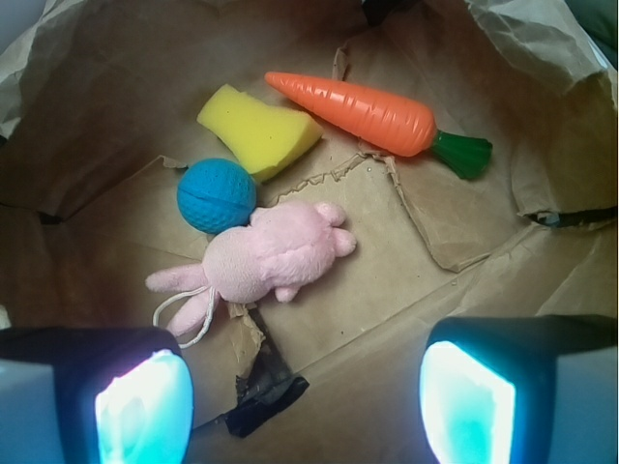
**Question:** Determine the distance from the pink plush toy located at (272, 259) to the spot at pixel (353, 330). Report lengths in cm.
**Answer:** Roughly 6.5 cm.

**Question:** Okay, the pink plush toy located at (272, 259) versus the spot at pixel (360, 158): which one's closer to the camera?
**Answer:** Closer: the pink plush toy located at (272, 259)

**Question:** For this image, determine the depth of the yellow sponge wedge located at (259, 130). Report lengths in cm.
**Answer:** About 17.0 cm.

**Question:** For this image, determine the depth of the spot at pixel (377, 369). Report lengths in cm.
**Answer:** I'd estimate 17.1 cm.

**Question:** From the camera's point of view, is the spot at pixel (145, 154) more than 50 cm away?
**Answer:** no

